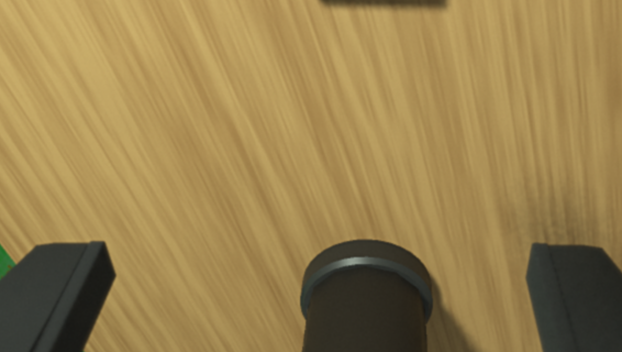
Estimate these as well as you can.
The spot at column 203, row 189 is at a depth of forty-two centimetres.
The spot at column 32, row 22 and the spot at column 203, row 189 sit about thirteen centimetres from each other.
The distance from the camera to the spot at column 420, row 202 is forty-one centimetres.
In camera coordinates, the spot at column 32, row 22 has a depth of thirty-seven centimetres.
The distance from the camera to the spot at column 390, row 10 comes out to thirty-four centimetres.
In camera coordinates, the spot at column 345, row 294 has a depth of forty-one centimetres.
